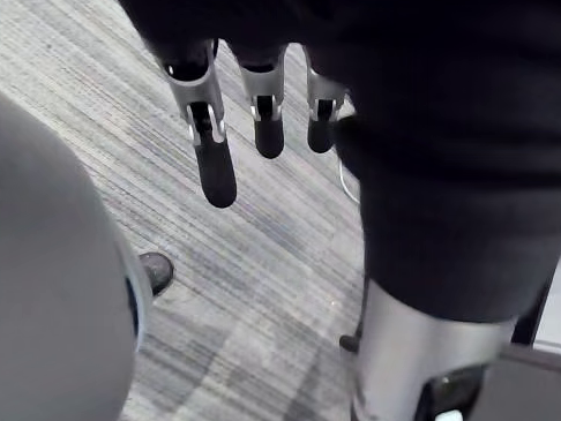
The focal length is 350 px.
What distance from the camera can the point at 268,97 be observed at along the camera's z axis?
147 millimetres

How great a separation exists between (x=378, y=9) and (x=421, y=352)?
0.075 meters

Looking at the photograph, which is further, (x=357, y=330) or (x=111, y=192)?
(x=357, y=330)

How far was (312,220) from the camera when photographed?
661 millimetres

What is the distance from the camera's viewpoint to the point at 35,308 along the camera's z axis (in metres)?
0.159

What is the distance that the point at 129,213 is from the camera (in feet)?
1.774

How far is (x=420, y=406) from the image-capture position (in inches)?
3.68

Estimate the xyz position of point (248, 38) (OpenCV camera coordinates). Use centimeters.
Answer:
(-0.8, -4.2, 8.4)

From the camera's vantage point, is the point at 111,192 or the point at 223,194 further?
the point at 111,192

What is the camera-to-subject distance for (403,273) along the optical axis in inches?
2.97

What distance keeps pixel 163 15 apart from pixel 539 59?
0.075m

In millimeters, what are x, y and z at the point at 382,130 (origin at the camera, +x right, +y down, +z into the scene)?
(20, -15, 65)

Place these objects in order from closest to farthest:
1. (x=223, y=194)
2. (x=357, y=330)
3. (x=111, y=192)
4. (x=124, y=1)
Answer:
1. (x=124, y=1)
2. (x=223, y=194)
3. (x=111, y=192)
4. (x=357, y=330)

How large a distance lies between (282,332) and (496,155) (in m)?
0.605

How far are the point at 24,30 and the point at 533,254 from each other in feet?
2.145

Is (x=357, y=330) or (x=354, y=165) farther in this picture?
(x=357, y=330)

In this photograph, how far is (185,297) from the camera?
56.1 cm

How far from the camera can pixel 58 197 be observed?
0.585 ft

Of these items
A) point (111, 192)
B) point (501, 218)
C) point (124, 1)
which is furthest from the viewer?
point (111, 192)

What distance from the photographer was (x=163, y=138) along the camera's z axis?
56.6 cm

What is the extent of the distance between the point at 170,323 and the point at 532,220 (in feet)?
1.841

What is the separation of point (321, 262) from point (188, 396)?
30.2cm

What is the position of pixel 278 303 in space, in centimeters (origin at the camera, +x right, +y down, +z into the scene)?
(-0.2, 16.3, 62.0)
